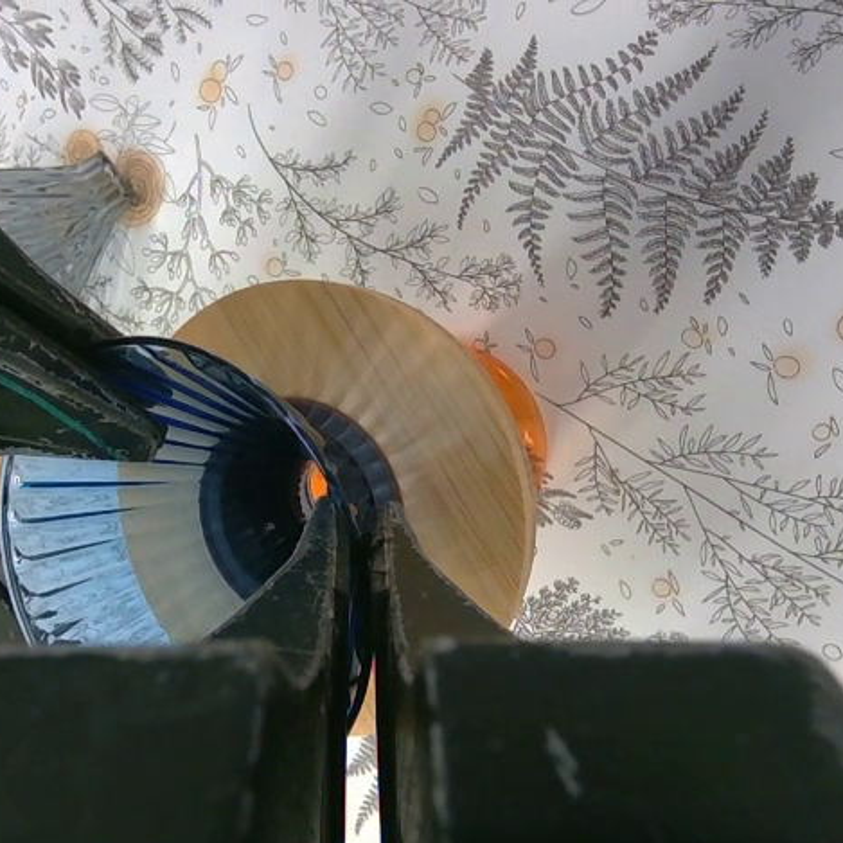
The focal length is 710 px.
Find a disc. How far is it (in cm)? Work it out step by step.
Pixel: (358, 351)
Endpoints: (257, 286), (535, 533)
Span in the image = √((535 - 257)² + (533 - 286)²) = 372 px
True span ≈ 9.1 cm
Depth = focal length · true span / span in the image = 710 · 9.1 / 372 = 17.4 cm
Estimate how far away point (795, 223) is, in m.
0.250
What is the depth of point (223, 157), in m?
0.343
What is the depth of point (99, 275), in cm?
38.4
